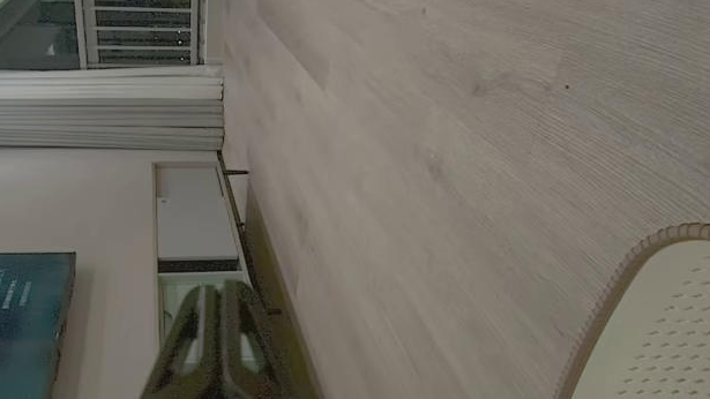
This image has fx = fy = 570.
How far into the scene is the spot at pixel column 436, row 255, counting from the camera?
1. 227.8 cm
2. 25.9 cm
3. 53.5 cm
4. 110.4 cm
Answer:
4
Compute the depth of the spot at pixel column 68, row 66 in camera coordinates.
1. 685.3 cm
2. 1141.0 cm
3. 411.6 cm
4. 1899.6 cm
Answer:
3
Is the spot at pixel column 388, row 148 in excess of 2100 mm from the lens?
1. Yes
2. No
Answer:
2
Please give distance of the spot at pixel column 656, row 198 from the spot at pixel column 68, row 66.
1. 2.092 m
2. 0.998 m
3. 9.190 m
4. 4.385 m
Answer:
4
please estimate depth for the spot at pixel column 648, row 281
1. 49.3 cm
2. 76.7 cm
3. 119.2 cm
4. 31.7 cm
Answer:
1
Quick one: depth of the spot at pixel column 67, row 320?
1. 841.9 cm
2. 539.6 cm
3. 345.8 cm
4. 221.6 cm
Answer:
4
